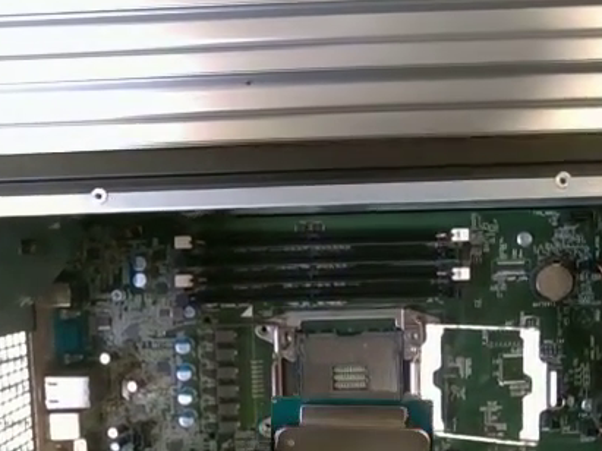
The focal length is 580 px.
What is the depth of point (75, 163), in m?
0.17
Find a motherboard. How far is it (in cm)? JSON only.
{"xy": [199, 319], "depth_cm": 32.6}
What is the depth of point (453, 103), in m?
0.34
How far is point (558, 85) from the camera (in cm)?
33.5
